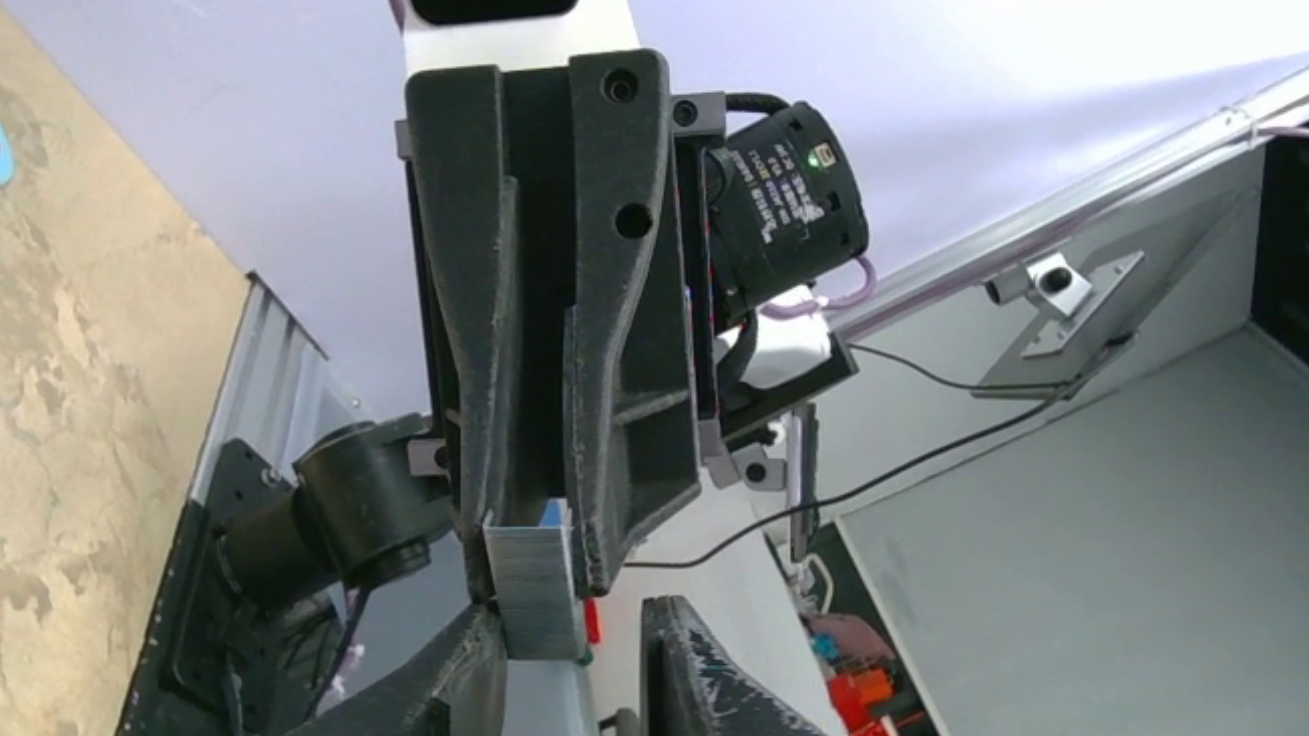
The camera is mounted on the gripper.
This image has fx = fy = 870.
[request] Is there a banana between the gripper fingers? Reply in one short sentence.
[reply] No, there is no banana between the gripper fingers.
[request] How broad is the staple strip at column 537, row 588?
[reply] I'd put it at 0.5 inches.
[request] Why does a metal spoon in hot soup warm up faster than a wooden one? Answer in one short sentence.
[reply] Metal conducts heat much better than wood does.
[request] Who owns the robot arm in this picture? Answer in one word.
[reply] Unknown
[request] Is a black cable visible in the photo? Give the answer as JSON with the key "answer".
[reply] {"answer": "yes"}
